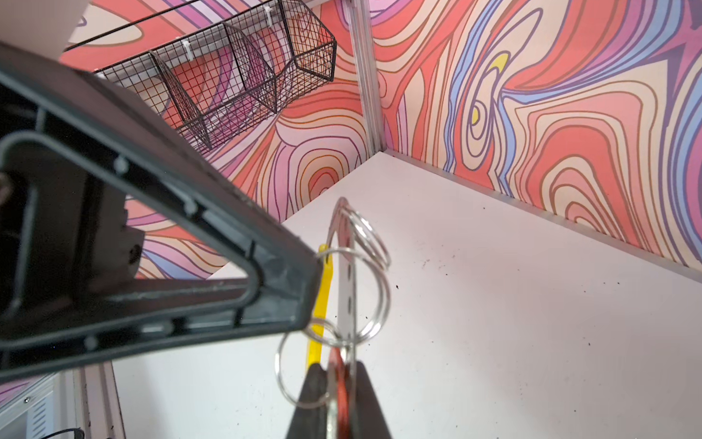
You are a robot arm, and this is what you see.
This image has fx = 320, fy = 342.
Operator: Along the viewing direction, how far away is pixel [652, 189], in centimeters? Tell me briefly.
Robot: The depth of pixel [652, 189] is 49.3 centimeters.
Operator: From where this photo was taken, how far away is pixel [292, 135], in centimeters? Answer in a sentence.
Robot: Seen from the camera, pixel [292, 135] lies at a depth of 70.9 centimeters.
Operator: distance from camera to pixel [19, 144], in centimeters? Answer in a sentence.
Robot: The estimated depth of pixel [19, 144] from the camera is 5.5 centimeters.
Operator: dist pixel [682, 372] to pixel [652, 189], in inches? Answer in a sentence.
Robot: The direct distance between pixel [682, 372] and pixel [652, 189] works out to 9.0 inches.
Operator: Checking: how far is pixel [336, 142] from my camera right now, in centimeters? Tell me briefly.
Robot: The z-distance from the camera to pixel [336, 142] is 80.3 centimeters.
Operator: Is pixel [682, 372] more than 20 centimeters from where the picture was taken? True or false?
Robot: true
